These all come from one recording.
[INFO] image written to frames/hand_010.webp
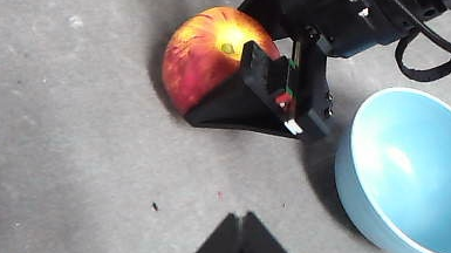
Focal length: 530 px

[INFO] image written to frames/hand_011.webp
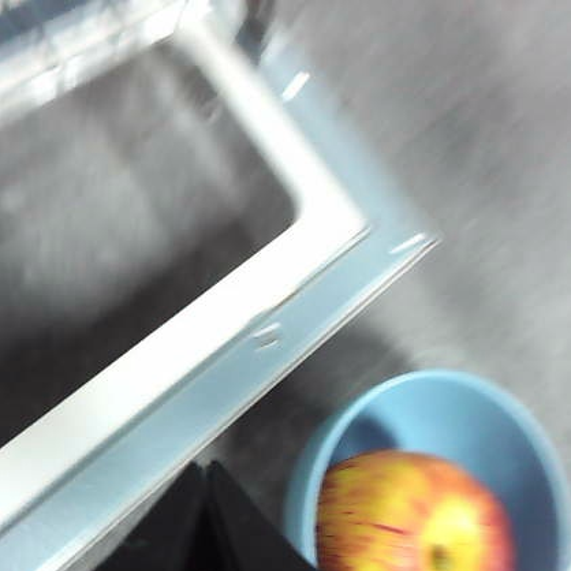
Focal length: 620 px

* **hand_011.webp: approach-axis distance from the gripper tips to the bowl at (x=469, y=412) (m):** 0.127
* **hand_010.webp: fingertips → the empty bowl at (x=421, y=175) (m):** 0.313
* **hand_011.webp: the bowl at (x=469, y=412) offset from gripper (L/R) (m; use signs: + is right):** 0.109
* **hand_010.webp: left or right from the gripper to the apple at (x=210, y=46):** left
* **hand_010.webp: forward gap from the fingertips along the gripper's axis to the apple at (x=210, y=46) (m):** 0.203
